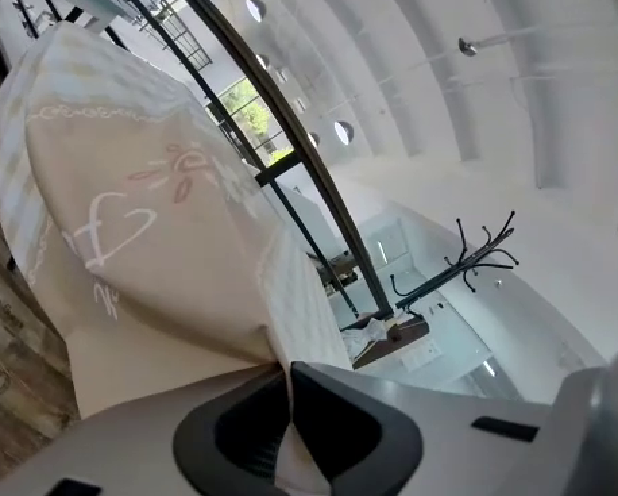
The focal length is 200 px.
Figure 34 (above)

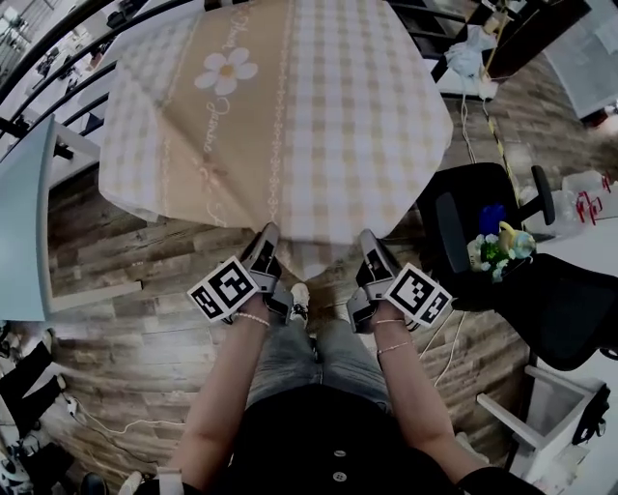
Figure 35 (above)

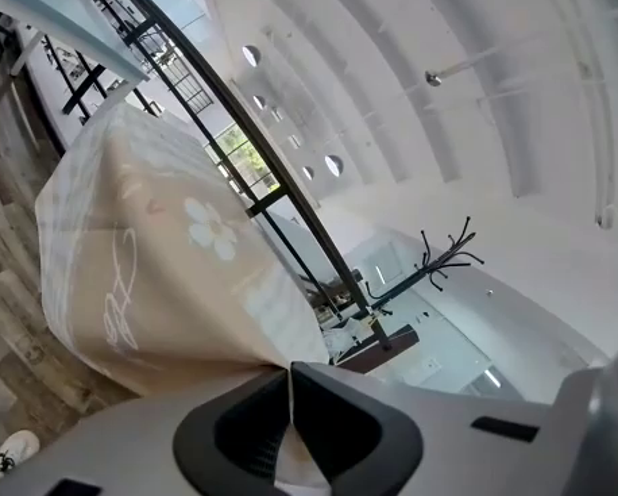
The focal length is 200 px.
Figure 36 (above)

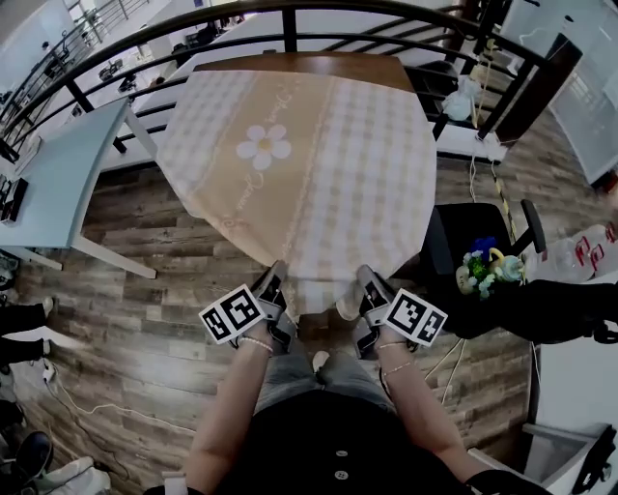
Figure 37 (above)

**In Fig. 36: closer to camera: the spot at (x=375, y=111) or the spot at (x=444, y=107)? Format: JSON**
{"estimate": "spot at (x=444, y=107)"}

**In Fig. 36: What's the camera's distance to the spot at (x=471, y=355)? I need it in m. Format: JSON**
{"estimate_m": 2.58}

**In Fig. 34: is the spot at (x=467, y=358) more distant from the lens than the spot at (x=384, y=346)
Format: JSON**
{"estimate": true}

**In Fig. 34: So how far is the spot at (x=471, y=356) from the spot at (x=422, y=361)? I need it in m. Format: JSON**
{"estimate_m": 0.79}

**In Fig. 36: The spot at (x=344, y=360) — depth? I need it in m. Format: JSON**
{"estimate_m": 1.67}

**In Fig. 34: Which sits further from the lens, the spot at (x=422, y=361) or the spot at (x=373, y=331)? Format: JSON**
{"estimate": "spot at (x=422, y=361)"}

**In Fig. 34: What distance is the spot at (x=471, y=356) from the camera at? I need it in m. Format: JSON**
{"estimate_m": 2.49}

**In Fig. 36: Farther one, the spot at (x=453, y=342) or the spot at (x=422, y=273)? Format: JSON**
{"estimate": "spot at (x=453, y=342)"}

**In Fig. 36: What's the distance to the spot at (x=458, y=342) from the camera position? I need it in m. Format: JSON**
{"estimate_m": 2.88}

